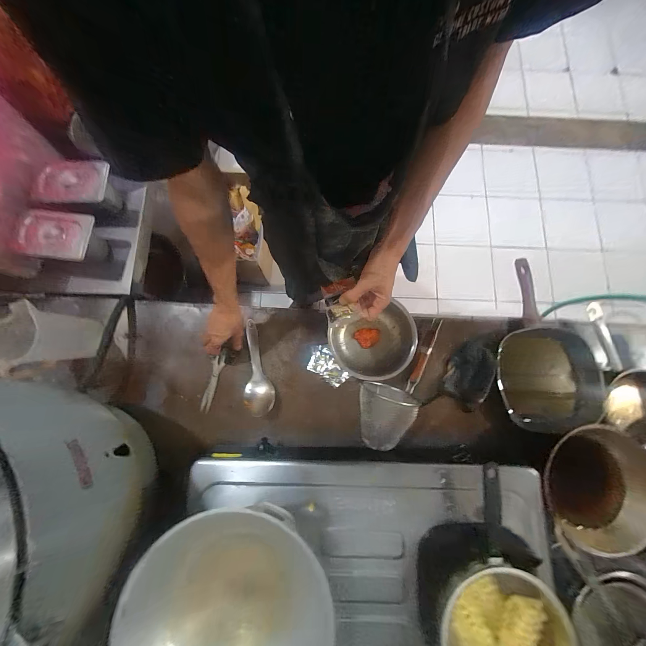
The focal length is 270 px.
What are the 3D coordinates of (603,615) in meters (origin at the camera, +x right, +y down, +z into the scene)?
(0.590, 0.616, 0.574)

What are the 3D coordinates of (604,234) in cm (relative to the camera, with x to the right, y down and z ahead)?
(163.2, -51.5, 158.5)

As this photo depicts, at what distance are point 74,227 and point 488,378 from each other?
1.05 metres

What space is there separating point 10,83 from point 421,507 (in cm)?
127.2

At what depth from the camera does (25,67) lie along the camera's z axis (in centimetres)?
63.2

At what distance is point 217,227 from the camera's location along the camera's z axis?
1.471 feet

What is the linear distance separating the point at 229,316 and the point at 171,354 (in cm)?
26.3

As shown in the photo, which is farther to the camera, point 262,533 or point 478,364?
point 478,364

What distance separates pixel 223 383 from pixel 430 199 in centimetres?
61.3

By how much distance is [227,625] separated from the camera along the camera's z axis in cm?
45.5

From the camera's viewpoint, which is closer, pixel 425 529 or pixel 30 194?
pixel 425 529

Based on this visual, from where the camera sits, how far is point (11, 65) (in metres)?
0.61

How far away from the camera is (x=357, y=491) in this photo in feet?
1.82

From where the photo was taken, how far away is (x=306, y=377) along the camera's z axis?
68.9 cm

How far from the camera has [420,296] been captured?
4.916 feet

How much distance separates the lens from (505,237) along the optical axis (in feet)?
5.51

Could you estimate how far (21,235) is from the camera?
2.115 feet

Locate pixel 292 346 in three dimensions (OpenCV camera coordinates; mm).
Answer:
(-80, 62, 710)

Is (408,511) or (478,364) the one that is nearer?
(408,511)

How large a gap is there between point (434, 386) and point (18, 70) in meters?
1.23

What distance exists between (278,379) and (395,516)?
378 mm
